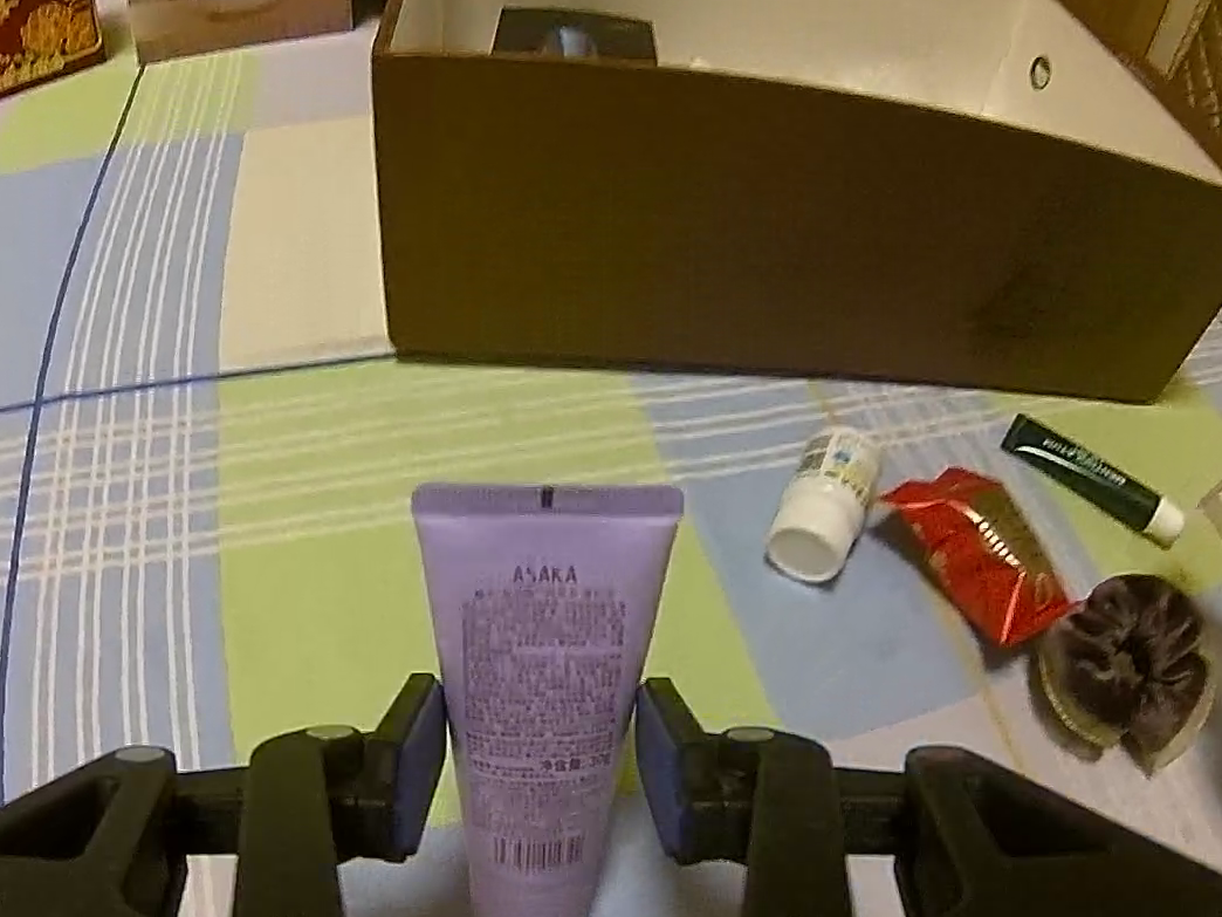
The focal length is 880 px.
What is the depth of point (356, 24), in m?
0.480
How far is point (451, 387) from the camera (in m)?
0.306
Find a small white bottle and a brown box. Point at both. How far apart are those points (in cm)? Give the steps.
Small white bottle: at (818, 524), depth ≈ 25.0 cm
Brown box: at (877, 158), depth ≈ 24.0 cm
Offset in the image plane ≈ 11.3 cm
Depth offset = 25.0 - 24.0 = 1.0 cm
Total distance = sqrt(offset in the image plane^2 + depth offset^2) = sqrt(11.3^2 + 1.0^2) = 11.3 cm
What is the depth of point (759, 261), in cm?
27.7
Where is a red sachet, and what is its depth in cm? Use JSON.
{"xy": [968, 524], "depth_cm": 25.0}
